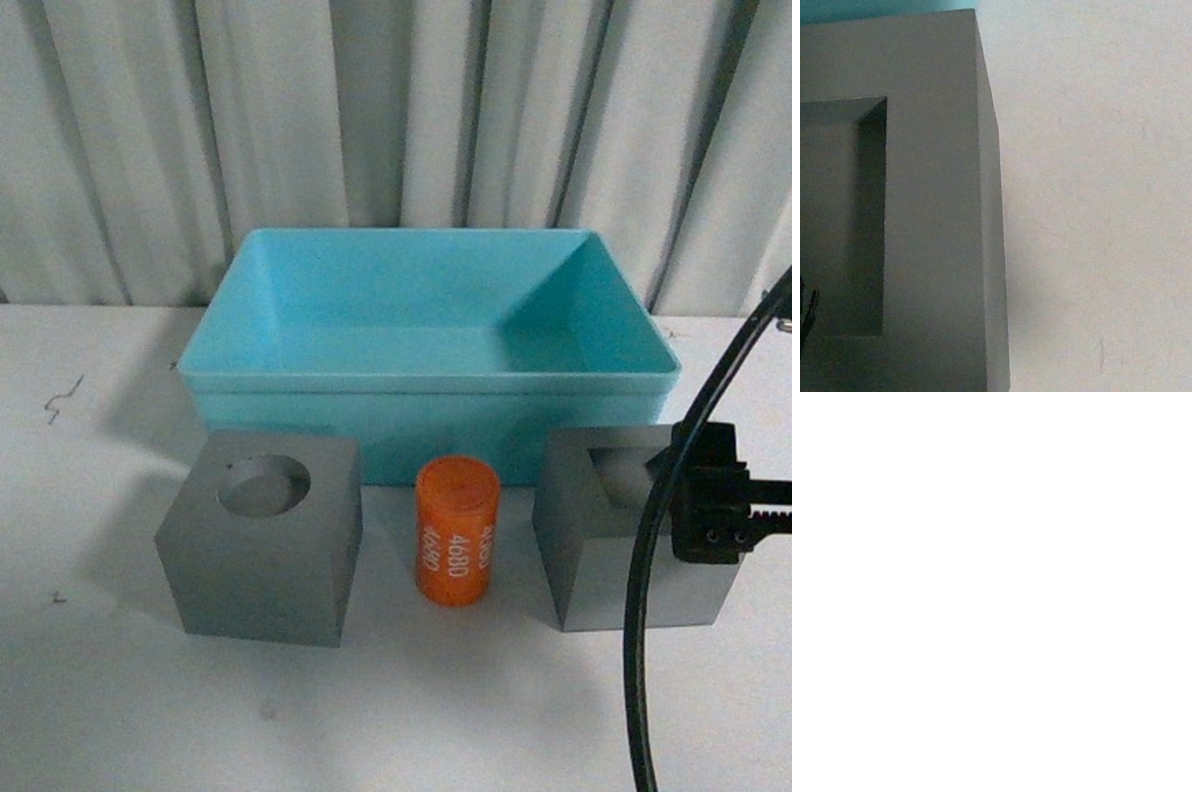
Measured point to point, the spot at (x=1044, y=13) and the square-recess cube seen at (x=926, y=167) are 12.3 cm apart.
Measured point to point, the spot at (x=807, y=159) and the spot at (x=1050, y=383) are 11.0 cm apart.
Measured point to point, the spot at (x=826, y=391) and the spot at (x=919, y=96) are 6.3 cm apart.
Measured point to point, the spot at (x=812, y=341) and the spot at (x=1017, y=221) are 10.0 cm apart.
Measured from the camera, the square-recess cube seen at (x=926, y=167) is 11.1 cm away.
